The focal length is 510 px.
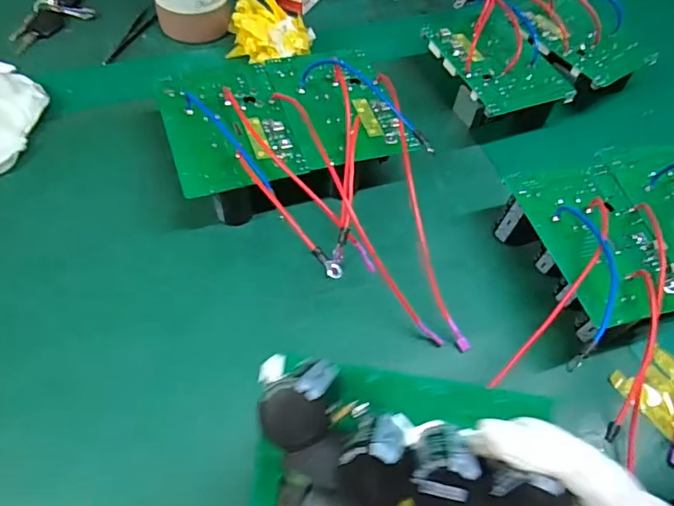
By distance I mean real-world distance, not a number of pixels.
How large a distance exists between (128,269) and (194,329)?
0.083 m

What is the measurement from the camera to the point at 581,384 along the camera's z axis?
16.39 inches

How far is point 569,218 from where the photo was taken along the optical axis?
431mm

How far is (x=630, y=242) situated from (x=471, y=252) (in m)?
0.133

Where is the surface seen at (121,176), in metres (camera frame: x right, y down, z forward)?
(-0.208, -0.074, 0.494)

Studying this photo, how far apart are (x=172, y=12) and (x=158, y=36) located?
0.039m

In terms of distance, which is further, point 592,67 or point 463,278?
point 592,67

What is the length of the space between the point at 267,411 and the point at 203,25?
0.529 meters

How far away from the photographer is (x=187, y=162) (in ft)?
1.458

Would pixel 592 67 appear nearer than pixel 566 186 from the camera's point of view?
No

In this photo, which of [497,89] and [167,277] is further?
[497,89]

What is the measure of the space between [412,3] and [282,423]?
0.616 m

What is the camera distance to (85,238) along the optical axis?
460 mm

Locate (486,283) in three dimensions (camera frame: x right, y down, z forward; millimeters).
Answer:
(137, 28, 462)

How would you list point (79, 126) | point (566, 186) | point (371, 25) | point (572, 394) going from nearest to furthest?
point (572, 394), point (566, 186), point (79, 126), point (371, 25)

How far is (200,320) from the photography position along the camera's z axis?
0.426m

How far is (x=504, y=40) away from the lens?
57.5 cm

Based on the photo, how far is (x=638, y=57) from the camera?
1.866 ft

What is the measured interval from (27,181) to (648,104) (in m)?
0.705

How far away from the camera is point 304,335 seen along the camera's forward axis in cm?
44.0

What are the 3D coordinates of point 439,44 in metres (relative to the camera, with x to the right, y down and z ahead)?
(0.115, -0.235, 0.571)

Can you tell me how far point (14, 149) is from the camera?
1.627 ft

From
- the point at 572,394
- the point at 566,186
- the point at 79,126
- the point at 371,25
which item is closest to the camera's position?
the point at 572,394
